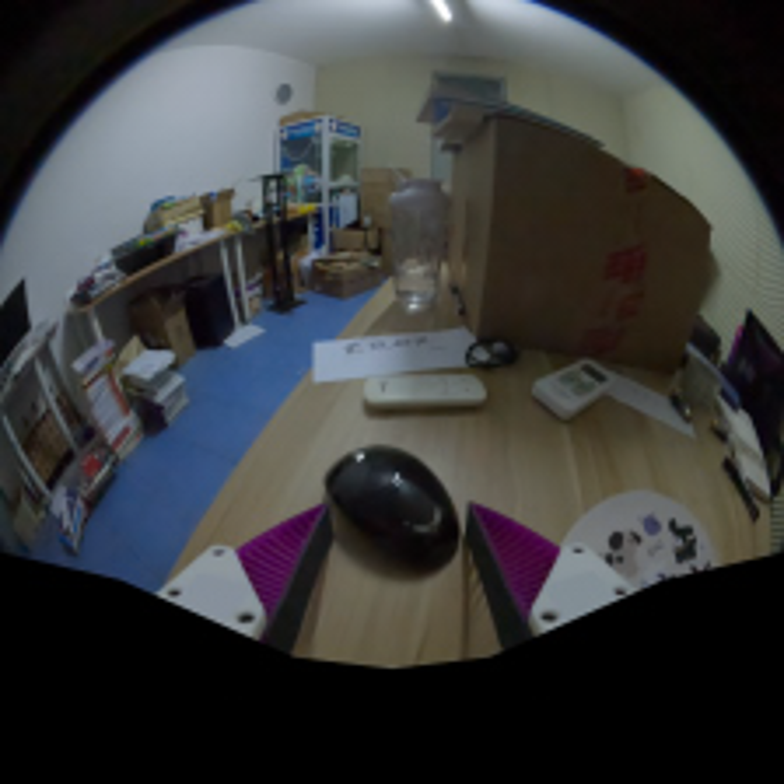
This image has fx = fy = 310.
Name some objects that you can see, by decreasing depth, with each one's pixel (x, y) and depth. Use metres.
- large brown cardboard box: [344, 239]; 2.843 m
- large brown cardboard box: [376, 183]; 2.628 m
- white display cabinet: [320, 155]; 2.531 m
- large brown cardboard box: [344, 274]; 2.400 m
- large brown cardboard box: [215, 211]; 1.758 m
- large brown cardboard box: [159, 320]; 1.485 m
- clear glass vase: [421, 204]; 0.388 m
- white paper sheet: [407, 351]; 0.387 m
- white calculator: [575, 386]; 0.304 m
- large brown cardboard box: [554, 243]; 0.303 m
- white remote control: [400, 390]; 0.301 m
- black computer mouse: [383, 491]; 0.181 m

